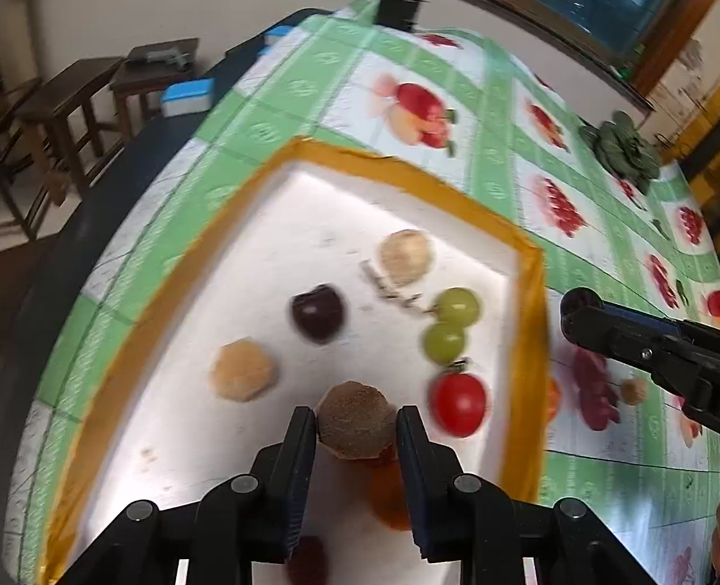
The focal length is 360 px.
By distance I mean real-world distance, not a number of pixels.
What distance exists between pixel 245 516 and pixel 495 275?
0.234m

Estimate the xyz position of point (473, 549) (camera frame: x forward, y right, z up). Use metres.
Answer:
(0.054, 0.023, -0.050)

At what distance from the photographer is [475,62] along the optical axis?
383 mm

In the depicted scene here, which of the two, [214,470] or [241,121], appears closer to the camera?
[214,470]

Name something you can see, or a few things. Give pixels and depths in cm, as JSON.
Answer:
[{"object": "dark cherry", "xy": [316, 314], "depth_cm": 17.1}, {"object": "orange fruit", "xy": [390, 501], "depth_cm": 13.4}, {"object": "red tomato", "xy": [459, 403], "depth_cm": 16.7}, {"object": "rough brown round fruit", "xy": [356, 429], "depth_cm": 11.3}, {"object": "white foam tray", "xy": [315, 190], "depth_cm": 23.7}]

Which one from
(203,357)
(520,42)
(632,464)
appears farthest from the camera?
(520,42)

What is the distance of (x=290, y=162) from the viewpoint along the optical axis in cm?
22.8

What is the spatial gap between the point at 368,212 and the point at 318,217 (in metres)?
0.037

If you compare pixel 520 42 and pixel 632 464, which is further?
pixel 520 42

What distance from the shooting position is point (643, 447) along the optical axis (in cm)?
21.8

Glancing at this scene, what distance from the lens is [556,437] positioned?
0.201 m

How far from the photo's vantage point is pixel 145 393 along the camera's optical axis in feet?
0.477

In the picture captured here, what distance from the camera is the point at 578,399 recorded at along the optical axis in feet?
0.726

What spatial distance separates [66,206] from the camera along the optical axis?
99.3 centimetres

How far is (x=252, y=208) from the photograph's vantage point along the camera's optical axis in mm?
204

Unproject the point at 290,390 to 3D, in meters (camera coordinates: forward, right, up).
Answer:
(0.171, -0.035, -0.049)

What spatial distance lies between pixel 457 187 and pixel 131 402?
0.294 metres

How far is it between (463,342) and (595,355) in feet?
0.500
